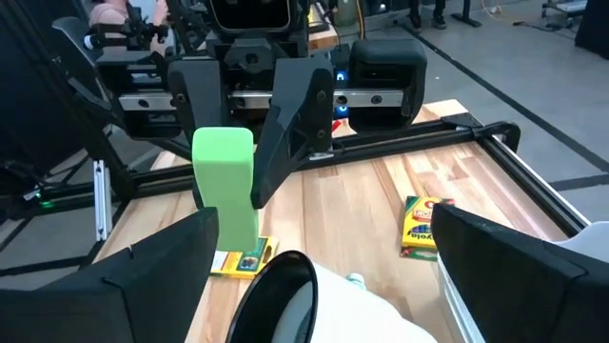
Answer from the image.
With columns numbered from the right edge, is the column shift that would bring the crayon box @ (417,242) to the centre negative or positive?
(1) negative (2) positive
2
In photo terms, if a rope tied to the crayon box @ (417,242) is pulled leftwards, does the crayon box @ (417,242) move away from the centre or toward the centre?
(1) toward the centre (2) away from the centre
1
